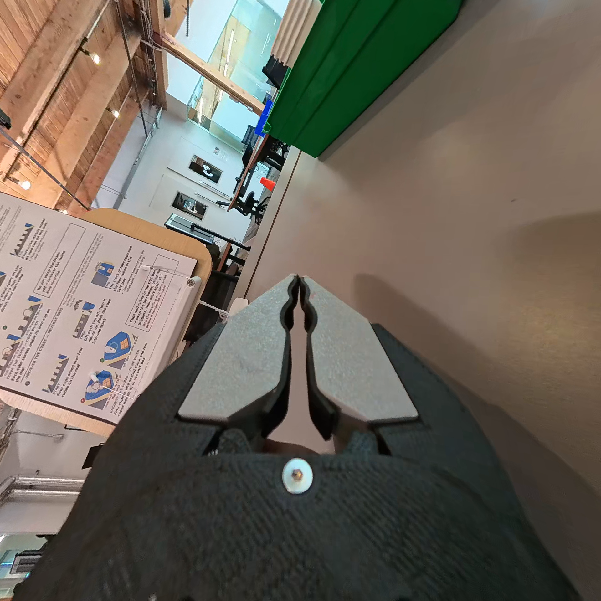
<question>Figure out whether the spot at x=377, y=341 or the spot at x=117, y=384 is nearer the camera.</question>
<answer>the spot at x=377, y=341</answer>
<question>Who's farther from the camera here, the spot at x=365, y=6 or the spot at x=96, y=94?</question>
<answer>the spot at x=96, y=94</answer>
<question>Tell me how far into the scene the spot at x=322, y=377 sits, measured from the camera. Use mm.</question>
<answer>75 mm</answer>
<question>does the spot at x=276, y=202 sit further than 450 mm away from the lens
(Y/N)</question>
<answer>Y</answer>
<question>depth from camera for the spot at x=244, y=569
Use mm.</question>
<answer>39 mm</answer>
